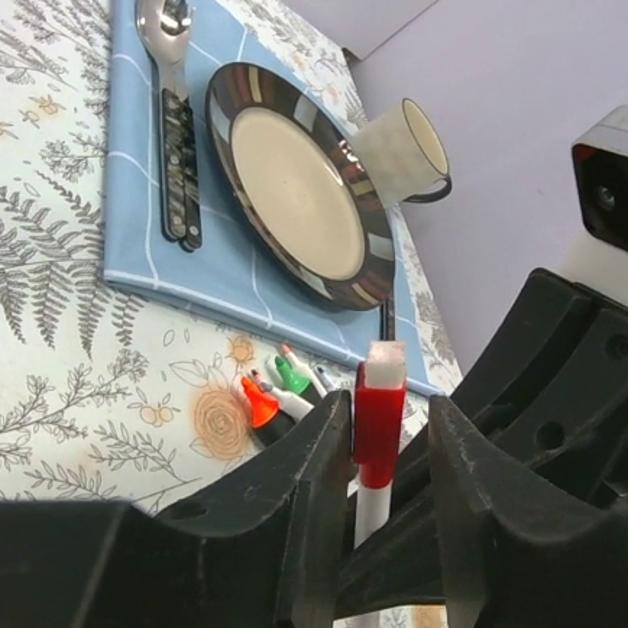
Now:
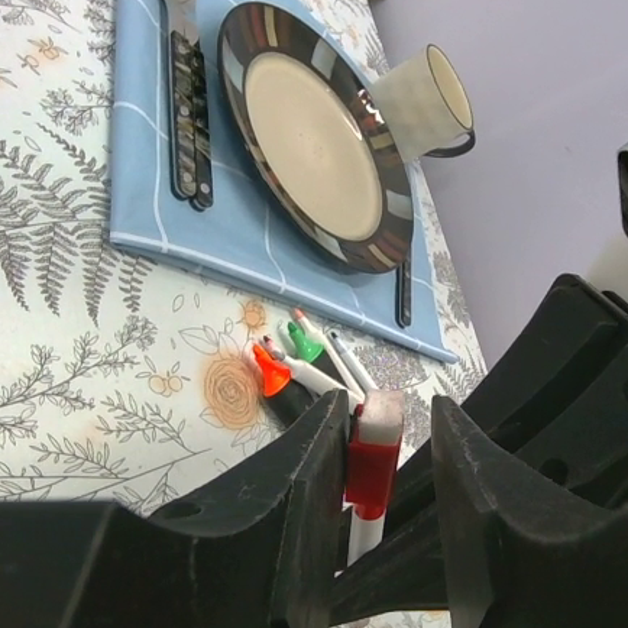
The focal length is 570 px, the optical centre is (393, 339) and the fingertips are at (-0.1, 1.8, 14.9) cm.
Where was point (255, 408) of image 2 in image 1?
[244, 439]
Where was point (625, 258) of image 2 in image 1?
[590, 252]
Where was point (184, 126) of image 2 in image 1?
[174, 174]
